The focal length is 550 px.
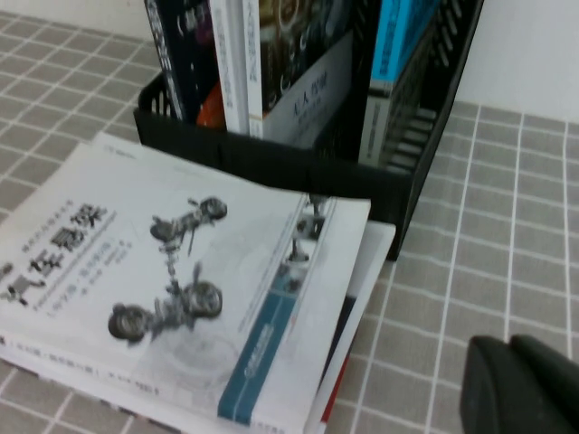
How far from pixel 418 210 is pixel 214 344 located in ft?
0.864

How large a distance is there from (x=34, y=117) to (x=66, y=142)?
6.2 centimetres

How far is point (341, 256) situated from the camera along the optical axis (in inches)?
15.90

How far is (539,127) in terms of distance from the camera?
0.627 m

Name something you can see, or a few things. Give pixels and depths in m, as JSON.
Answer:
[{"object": "dark photo panel", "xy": [303, 63], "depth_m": 0.480}]

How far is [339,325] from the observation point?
0.385 metres

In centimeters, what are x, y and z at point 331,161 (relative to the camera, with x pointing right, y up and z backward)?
(3.4, 5.3, -42.7)

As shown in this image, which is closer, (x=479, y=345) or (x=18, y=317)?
(x=479, y=345)

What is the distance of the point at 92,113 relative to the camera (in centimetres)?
61.5

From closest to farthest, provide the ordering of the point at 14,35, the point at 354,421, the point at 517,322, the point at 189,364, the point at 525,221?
the point at 189,364 → the point at 354,421 → the point at 517,322 → the point at 525,221 → the point at 14,35

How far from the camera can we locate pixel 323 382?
355mm

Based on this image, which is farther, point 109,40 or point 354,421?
point 109,40

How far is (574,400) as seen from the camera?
3.48 inches

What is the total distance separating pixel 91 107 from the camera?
62.4cm

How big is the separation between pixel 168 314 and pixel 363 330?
0.156 meters

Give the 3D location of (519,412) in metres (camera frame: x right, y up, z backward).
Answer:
(0.035, -0.028, -0.084)

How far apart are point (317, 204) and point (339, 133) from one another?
95mm

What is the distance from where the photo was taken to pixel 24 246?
40.4 centimetres
